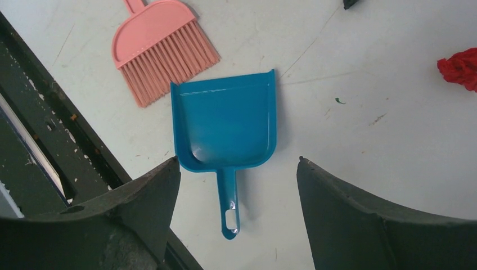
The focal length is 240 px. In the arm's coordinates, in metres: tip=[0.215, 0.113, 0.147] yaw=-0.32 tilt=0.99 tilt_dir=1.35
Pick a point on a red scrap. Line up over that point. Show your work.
Red scrap: at (458, 68)
Spot straight below the gripper: (255, 160)
Gap right in the image ~ 0.212 m
Gap up in the image ~ 0.094 m
Image right, in the arm's axes = (cos(yaw), sin(yaw)) = (cos(-0.32), sin(-0.32)) = (0.949, -0.315)
Image up, in the arm's axes = (-sin(yaw), cos(yaw)) = (0.315, 0.949)
Move = gap right * image right + gap up * image up = 0.212 * (0.949, -0.315) + 0.094 * (0.315, 0.949) = (0.231, 0.022) m
Goal = tip + move = (0.215, 0.113) + (0.231, 0.022) = (0.446, 0.135) m
Length of the move = sqrt(0.231**2 + 0.022**2) = 0.232 m
Lined up to begin with (within 0.02 m)? 0.232 >= 0.02, so no
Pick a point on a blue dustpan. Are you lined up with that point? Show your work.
Blue dustpan: at (224, 108)
Spot straight below the gripper: (255, 160)
Gap right in the image ~ -0.039 m
Gap up in the image ~ 0.063 m
Image right, in the arm's axes = (cos(yaw), sin(yaw)) = (cos(-0.32), sin(-0.32)) = (0.949, -0.315)
Image up, in the arm's axes = (-sin(yaw), cos(yaw)) = (0.315, 0.949)
Move = gap right * image right + gap up * image up = -0.039 * (0.949, -0.315) + 0.063 * (0.315, 0.949) = (-0.017, 0.072) m
Goal = tip + move = (0.215, 0.113) + (-0.017, 0.072) = (0.198, 0.185) m
Length of the move = sqrt((-0.017)**2 + 0.072**2) = 0.074 m
Lined up (within 0.02 m)? 0.074 >= 0.02, so no
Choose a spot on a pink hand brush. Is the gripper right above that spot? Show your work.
Pink hand brush: at (164, 52)
Spot straight below the gripper: (255, 160)
Gap right in the image ~ -0.116 m
Gap up in the image ~ 0.136 m
Image right, in the arm's axes = (cos(yaw), sin(yaw)) = (cos(-0.32), sin(-0.32)) = (0.949, -0.315)
Image up, in the arm's axes = (-sin(yaw), cos(yaw)) = (0.315, 0.949)
Move = gap right * image right + gap up * image up = -0.116 * (0.949, -0.315) + 0.136 * (0.315, 0.949) = (-0.067, 0.166) m
Goal = tip + move = (0.215, 0.113) + (-0.067, 0.166) = (0.148, 0.279) m
Length of the move = sqrt((-0.067)**2 + 0.166**2) = 0.179 m
Lined up (within 0.02 m)? 0.179 >= 0.02, so no
